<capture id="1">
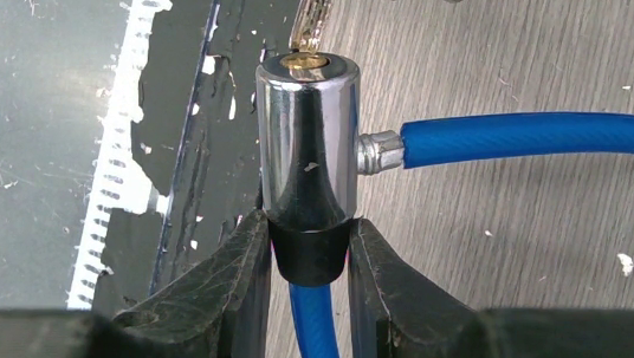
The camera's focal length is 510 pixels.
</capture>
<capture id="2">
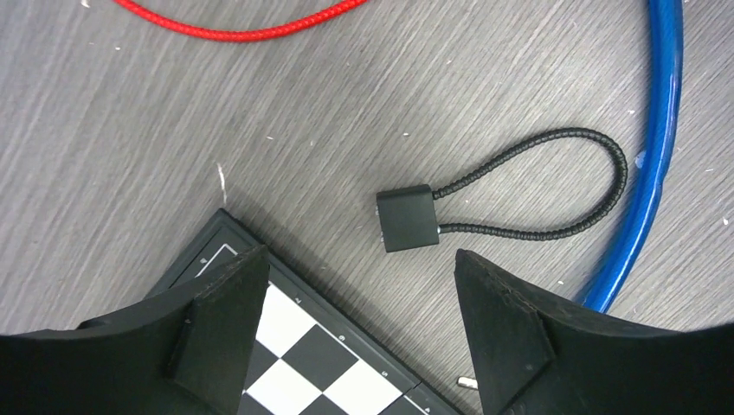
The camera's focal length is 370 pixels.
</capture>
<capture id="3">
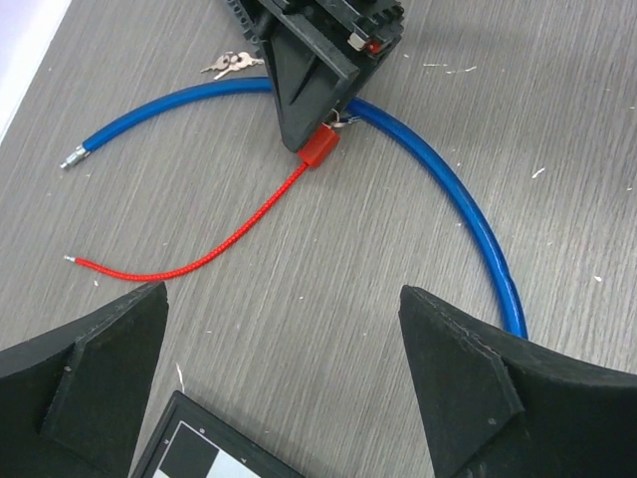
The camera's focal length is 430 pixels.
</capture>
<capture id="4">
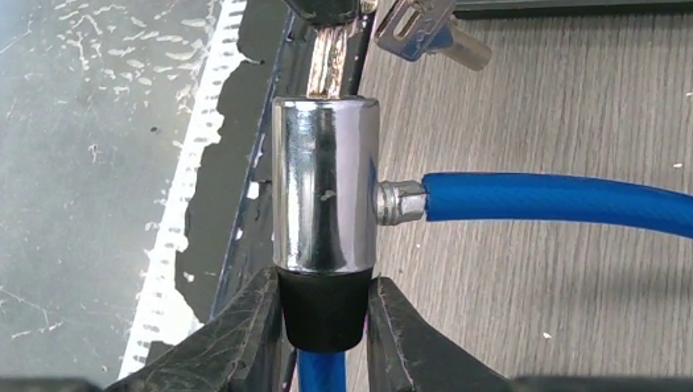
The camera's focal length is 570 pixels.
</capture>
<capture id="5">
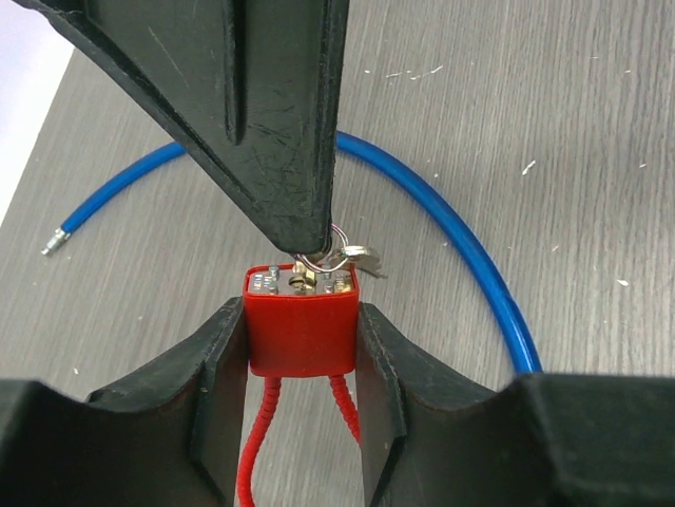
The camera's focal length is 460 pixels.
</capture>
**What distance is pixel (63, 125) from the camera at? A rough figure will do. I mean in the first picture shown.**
366 millimeters

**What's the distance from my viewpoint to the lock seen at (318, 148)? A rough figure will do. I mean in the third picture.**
327 millimeters

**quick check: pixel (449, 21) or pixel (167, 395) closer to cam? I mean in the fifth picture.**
pixel (167, 395)

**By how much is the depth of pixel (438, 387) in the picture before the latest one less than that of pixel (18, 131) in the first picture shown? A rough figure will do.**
307 millimeters

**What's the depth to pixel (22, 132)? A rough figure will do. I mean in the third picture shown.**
451 millimeters

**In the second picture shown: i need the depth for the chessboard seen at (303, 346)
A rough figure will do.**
228 millimeters

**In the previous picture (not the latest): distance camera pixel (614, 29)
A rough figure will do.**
289 millimeters

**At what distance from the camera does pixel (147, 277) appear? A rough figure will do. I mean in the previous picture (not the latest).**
380 millimeters

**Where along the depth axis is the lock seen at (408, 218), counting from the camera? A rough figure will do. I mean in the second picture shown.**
205 millimeters

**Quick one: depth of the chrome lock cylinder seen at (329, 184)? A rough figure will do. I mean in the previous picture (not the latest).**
124 millimeters

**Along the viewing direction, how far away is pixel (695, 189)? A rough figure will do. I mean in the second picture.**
208 millimeters

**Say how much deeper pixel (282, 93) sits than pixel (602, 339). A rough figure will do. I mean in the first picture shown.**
82 millimeters

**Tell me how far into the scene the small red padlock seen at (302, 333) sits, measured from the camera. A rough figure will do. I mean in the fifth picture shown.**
131 millimeters

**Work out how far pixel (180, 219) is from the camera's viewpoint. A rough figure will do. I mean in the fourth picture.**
383 millimeters

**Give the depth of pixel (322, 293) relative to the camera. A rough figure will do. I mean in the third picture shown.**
314 millimeters

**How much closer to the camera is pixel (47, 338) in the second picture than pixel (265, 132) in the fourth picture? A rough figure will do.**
327 millimeters

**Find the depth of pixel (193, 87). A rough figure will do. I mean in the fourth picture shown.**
418 millimeters

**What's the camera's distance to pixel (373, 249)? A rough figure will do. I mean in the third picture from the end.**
313 millimeters

